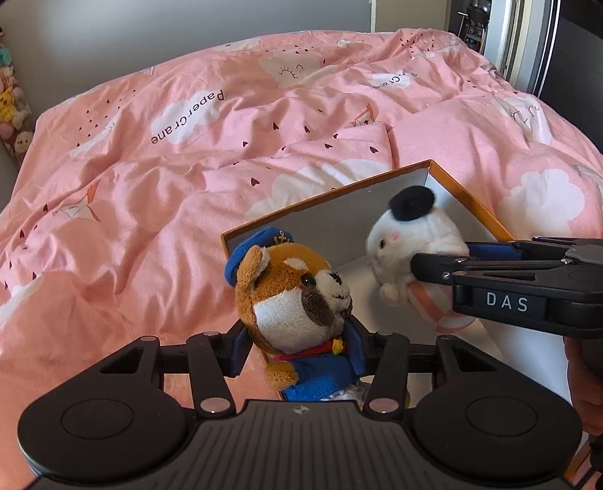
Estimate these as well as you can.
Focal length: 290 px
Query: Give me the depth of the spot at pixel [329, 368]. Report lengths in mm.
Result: 129
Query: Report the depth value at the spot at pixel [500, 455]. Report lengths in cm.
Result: 3.5
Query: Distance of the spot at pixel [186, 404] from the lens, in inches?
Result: 8.3
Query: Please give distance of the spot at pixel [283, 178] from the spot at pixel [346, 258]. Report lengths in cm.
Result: 13.4
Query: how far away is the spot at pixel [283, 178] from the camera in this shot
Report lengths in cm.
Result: 36.4
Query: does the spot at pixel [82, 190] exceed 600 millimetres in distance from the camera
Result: no
